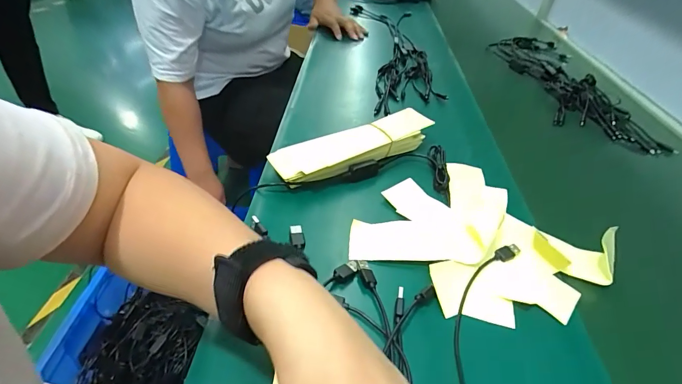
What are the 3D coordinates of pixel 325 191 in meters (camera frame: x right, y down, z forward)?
(-0.019, -0.001, 0.464)

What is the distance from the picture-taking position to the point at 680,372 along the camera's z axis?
0.603 metres

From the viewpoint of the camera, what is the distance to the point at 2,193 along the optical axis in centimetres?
18.3

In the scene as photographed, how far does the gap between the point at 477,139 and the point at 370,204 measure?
0.265m

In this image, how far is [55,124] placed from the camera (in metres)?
0.225

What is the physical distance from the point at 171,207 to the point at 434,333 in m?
0.246

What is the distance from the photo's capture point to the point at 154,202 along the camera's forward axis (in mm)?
256

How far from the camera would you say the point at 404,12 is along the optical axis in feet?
3.799

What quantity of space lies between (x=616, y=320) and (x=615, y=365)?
0.081 meters

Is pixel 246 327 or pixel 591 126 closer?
pixel 246 327

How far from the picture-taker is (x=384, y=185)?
1.585 ft

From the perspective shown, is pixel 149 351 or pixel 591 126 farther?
pixel 149 351

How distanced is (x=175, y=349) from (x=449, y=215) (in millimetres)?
708

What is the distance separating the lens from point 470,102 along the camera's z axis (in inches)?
24.60

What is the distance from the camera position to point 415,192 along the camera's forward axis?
1.518 feet

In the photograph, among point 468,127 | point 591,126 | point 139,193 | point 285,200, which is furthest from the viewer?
point 591,126

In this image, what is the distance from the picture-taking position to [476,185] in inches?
19.59

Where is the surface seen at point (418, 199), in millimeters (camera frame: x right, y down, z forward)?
(95, 9, 454)

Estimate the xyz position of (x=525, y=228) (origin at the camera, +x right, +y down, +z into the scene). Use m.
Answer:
(0.219, 0.043, 0.440)

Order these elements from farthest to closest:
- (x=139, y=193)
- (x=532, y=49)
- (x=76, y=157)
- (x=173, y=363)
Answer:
(x=532, y=49)
(x=173, y=363)
(x=139, y=193)
(x=76, y=157)

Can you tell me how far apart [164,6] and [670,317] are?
1043mm

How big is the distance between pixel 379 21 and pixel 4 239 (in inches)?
40.75

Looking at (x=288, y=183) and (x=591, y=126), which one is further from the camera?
(x=591, y=126)
